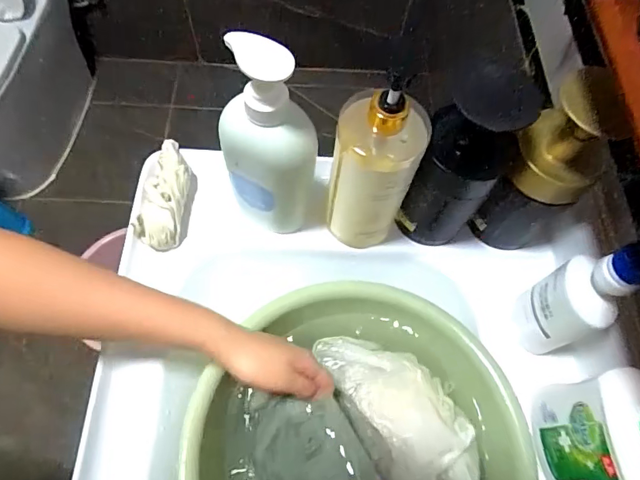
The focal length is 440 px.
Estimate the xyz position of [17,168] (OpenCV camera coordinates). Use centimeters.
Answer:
(-96.7, -22.9, 141.8)

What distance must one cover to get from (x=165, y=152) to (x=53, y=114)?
1.155 m

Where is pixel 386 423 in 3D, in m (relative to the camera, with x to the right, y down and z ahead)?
(0.066, 0.182, 0.441)

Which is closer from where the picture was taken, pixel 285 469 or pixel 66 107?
pixel 285 469

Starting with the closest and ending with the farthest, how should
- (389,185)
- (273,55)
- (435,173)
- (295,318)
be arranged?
(273,55) < (389,185) < (435,173) < (295,318)

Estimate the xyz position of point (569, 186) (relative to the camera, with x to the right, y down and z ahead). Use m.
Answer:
(0.217, -0.046, 0.385)

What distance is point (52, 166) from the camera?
1.443m

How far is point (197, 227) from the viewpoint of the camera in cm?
49.5

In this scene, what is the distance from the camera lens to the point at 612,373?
0.345m

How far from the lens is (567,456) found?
1.204ft

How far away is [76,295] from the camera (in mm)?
328

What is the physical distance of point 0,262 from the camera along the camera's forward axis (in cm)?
30.4

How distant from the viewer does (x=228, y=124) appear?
14.89 inches

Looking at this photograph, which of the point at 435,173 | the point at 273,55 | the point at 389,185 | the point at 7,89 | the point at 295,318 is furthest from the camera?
the point at 7,89

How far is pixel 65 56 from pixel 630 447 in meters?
1.566

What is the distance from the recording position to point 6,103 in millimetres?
1350

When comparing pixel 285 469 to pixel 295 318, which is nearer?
pixel 285 469

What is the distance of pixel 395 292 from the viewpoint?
46.9 centimetres

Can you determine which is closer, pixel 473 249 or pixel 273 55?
pixel 273 55

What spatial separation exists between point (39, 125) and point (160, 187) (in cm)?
121.2

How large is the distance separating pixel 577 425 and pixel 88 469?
0.415m

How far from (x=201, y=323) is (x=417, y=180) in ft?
0.806

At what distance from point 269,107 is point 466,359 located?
315 millimetres
